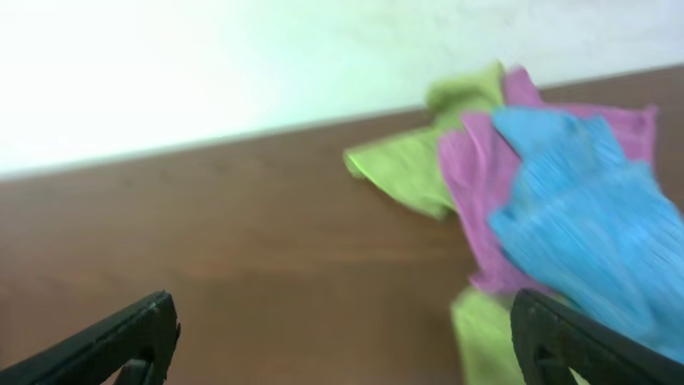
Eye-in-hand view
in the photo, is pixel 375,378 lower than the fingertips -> Yes.
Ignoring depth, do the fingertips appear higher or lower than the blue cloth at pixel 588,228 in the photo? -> Lower.
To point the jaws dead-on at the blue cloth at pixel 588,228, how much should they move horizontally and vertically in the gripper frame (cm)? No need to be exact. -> 17cm to the right; 5cm down.
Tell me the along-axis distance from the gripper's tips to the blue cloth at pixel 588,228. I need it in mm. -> About 131mm.
